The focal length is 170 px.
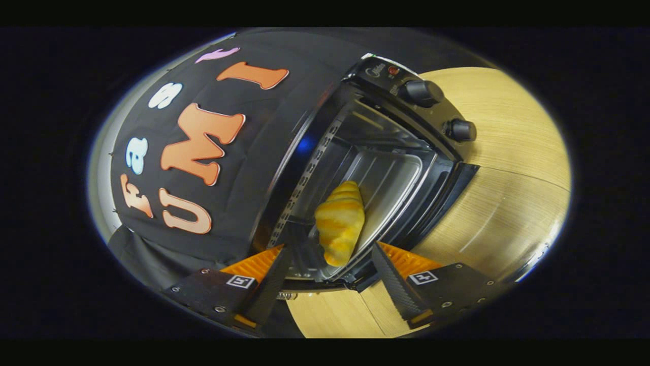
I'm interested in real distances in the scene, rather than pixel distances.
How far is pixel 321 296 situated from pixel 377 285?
6.97 inches

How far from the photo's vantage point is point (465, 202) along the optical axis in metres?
0.142

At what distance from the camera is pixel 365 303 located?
0.194m

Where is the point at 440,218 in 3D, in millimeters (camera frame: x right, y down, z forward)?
(134, 40, 165)

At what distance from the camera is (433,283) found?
0.064 m

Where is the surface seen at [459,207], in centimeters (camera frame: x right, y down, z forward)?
(15.2, 2.3, 14.8)

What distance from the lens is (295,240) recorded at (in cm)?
31.7

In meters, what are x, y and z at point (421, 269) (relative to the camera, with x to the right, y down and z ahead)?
(0.064, 0.063, 0.089)

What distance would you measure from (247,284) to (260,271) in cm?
2.5

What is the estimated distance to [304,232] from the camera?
14.27 inches

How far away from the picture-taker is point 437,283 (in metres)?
0.063

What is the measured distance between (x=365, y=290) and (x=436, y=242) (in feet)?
0.471

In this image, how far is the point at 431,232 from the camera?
0.171 m

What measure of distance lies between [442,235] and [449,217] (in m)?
0.026

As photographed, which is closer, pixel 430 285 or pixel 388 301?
pixel 430 285

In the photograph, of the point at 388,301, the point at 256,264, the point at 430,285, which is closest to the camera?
the point at 430,285

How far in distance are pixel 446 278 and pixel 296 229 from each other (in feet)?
1.088

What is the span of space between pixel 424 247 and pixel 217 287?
0.212 meters

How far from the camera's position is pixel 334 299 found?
261 mm

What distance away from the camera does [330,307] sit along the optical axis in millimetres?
253

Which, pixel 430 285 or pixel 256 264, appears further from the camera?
pixel 256 264

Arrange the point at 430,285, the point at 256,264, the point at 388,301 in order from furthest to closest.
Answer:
the point at 388,301, the point at 256,264, the point at 430,285
